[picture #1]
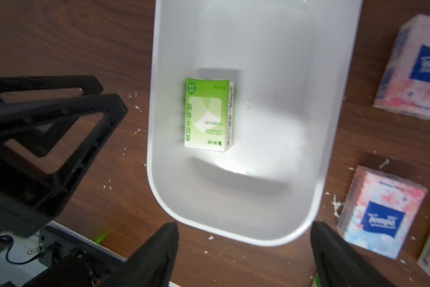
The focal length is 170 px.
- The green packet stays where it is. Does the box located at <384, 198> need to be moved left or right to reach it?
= left
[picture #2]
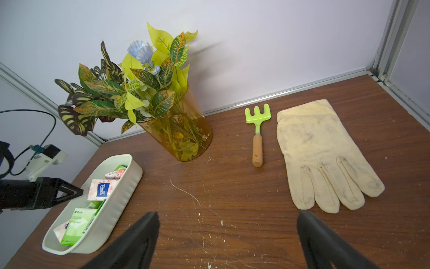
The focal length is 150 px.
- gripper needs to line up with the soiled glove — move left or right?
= right
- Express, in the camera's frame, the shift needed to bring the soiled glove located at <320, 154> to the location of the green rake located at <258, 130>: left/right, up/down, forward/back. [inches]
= 3.9 left, 1.9 up and 4.4 forward
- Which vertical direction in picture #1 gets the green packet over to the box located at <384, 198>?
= down
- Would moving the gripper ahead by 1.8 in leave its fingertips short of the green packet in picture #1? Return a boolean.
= true
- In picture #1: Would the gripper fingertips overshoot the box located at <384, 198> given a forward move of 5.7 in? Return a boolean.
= true
